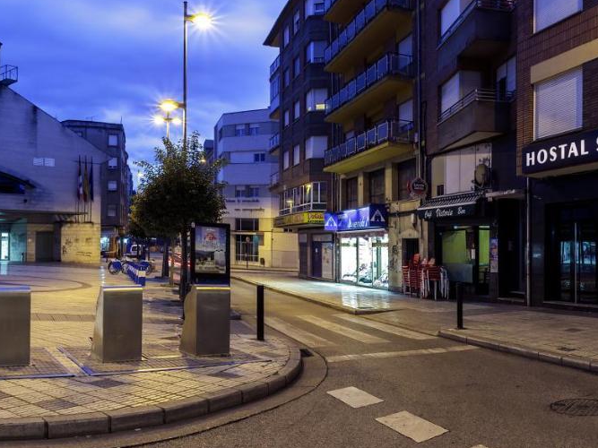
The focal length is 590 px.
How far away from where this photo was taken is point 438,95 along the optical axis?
70.1ft

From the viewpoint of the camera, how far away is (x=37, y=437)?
4.82 meters

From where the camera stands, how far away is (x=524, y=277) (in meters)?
17.9

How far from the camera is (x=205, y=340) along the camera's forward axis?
831 cm

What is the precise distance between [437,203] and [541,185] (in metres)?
3.99

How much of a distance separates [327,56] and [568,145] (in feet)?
56.9

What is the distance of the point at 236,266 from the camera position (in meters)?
48.9

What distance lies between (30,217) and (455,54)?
114 ft

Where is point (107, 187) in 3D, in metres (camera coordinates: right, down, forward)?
(-23.06, -4.36, 68.40)

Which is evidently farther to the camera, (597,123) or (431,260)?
(431,260)

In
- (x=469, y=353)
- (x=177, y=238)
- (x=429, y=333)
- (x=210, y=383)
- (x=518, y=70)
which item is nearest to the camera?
(x=210, y=383)

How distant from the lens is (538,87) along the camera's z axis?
53.9 feet

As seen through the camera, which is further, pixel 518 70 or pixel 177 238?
pixel 177 238

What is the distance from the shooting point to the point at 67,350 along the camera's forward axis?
8209 millimetres

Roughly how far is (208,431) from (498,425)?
8.90 ft

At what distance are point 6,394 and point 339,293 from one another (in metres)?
17.1

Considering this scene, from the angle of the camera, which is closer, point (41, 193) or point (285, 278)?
point (285, 278)

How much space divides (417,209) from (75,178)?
29863 mm

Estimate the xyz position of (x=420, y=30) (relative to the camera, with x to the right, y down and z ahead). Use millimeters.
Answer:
(4437, -7240, 22955)

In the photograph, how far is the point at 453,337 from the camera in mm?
11576

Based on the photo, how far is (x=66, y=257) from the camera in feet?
142

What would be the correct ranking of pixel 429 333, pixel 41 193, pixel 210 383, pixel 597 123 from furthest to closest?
1. pixel 41 193
2. pixel 597 123
3. pixel 429 333
4. pixel 210 383

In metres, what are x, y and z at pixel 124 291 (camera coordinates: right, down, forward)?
(-2.34, 0.90, 7.62)
